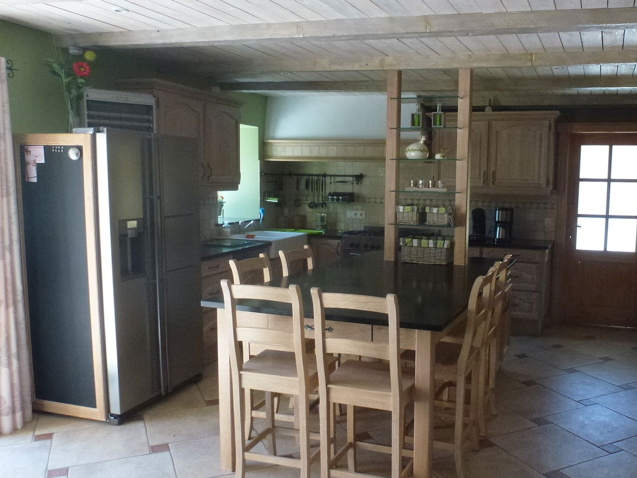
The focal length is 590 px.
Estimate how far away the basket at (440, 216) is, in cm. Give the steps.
Edges: (425, 215), (452, 215)
Physical size ≈ 19.9 cm
Size in pixels = 452 - 425 = 27 px
Distance = focal length × physical size / size in pixels = 590 × 19.9 / 27 = 434.9 cm
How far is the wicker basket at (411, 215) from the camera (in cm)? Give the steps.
Edges: (396, 213), (424, 213)
Physical size ≈ 21.2 cm
Size in pixels = 424 - 396 = 28 px
Distance = focal length × physical size / size in pixels = 590 × 21.2 / 28 = 446.7 cm
